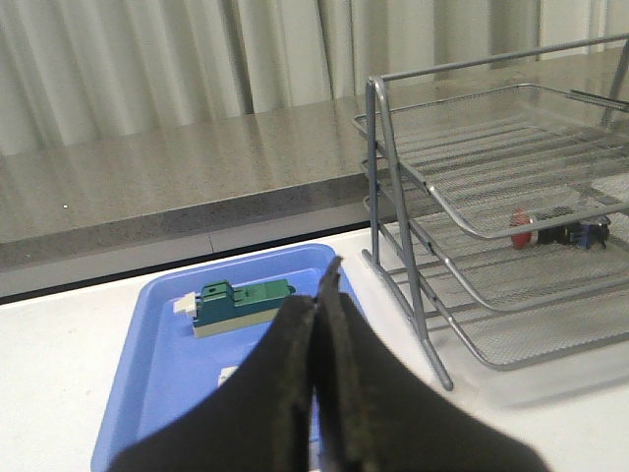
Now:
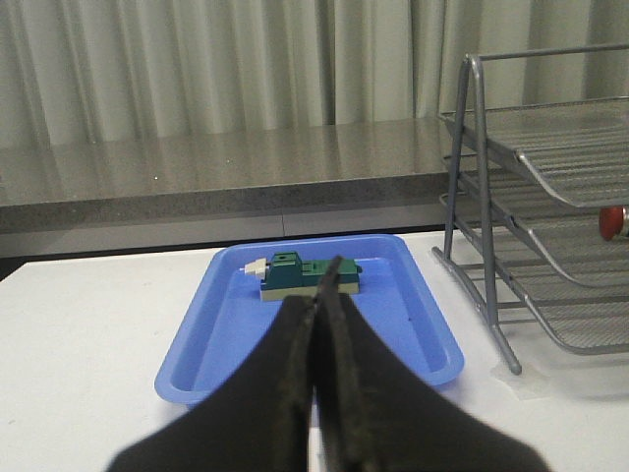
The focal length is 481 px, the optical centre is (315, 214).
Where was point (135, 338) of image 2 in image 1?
[65, 403]
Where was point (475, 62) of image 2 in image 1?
[378, 84]
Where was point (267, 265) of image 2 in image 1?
[197, 300]
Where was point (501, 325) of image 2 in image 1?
[431, 335]
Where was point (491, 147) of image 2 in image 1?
[403, 170]
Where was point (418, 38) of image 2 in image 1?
[327, 17]
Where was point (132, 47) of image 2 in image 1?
[18, 49]
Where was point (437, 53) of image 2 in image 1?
[348, 31]
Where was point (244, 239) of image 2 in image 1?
[171, 261]
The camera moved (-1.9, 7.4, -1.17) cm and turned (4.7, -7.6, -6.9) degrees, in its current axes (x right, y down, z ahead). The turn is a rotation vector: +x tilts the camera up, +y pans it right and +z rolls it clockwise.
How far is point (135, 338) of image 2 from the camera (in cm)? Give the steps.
Match in image 1: (65, 403)
Lens distortion: small
With the camera's turn undone = (65, 403) rotated by (-4.7, 7.6, 6.9) degrees = (112, 410)
Shift in y = 410 − 338 = 72 px
Pixels from centre = 410 − 214 = 196 px
Depth = (focal length × move down − pixels from centre × move ahead) / shift = (481 × 7.4 − 196 × (-1.17)) / 72 = (3559.4 − (-229.32)) / 72 = 3788.72 / 72 = 52.6 cm
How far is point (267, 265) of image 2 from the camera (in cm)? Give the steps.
Match in image 1: (197, 300)
Lens distortion: small
With the camera's turn undone = (197, 300) rotated by (-4.7, 7.6, 6.9) degrees = (250, 328)
Shift in y = 328 − 265 = 63 px
Pixels from centre = 328 − 214 = 114 px
Depth = (focal length × move down − pixels from centre × move ahead) / shift = (481 × 7.4 − 114 × (-1.17)) / 63 = (3559.4 − (-133.38)) / 63 = 3692.78 / 63 = 58.6 cm
